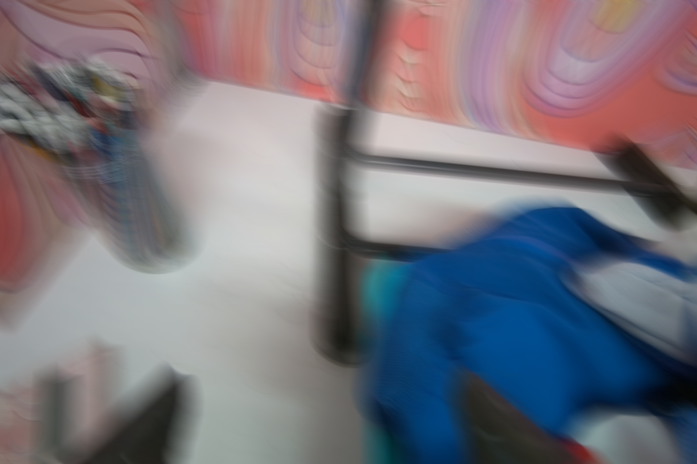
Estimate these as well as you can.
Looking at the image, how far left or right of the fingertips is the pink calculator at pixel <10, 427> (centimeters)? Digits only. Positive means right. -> -25
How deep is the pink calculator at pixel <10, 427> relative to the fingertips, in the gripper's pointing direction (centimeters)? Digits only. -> 7
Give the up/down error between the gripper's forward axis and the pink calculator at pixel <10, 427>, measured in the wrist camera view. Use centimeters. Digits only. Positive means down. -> 14
